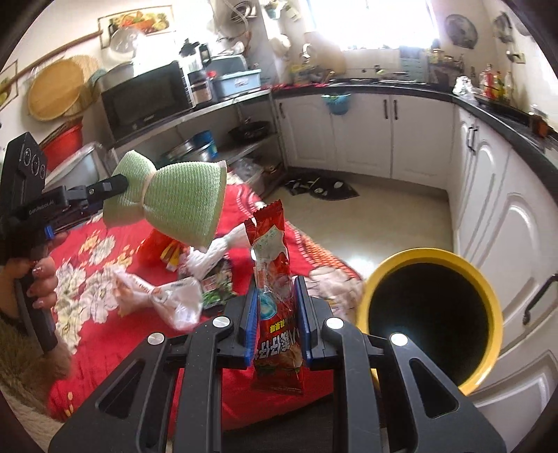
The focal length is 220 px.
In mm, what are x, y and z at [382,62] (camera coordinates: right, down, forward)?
(843, -1331, 1169)

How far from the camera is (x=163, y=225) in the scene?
176mm

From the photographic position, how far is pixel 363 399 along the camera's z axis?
4.1 centimetres

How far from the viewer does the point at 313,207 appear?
4.597ft

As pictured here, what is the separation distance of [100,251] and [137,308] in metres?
0.318

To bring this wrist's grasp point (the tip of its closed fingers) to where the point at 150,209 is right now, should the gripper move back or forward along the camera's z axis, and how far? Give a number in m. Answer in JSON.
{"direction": "forward", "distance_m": 0.042}

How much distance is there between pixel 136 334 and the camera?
242 mm

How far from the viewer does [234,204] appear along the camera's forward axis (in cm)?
46.6

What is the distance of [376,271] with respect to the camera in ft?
1.012

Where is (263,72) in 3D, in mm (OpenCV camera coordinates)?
(-126, -1378, 1514)

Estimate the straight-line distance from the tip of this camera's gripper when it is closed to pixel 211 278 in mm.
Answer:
188

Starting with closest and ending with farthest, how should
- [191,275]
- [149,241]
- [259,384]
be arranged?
[259,384] → [191,275] → [149,241]

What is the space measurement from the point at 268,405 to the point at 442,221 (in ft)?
4.358

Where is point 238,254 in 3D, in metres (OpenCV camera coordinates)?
(-0.063, 0.041, 0.342)

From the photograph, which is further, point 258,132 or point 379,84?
point 258,132

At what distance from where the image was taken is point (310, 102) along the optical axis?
50.38 inches

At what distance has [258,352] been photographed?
95 millimetres

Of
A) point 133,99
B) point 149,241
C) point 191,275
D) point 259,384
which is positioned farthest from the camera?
point 133,99

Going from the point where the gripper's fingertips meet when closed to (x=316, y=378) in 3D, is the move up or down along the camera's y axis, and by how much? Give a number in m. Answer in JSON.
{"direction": "down", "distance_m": 0.150}

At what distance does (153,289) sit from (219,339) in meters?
0.253

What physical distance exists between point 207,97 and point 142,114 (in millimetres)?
426

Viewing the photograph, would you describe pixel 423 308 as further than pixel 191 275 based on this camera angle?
Yes

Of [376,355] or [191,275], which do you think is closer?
[376,355]

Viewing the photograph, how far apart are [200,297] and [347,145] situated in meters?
1.405

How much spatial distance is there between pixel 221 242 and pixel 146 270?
19.1 cm

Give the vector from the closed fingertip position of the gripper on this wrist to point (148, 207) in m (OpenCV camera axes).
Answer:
(-0.120, -0.056, 0.042)

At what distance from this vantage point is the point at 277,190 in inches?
65.28
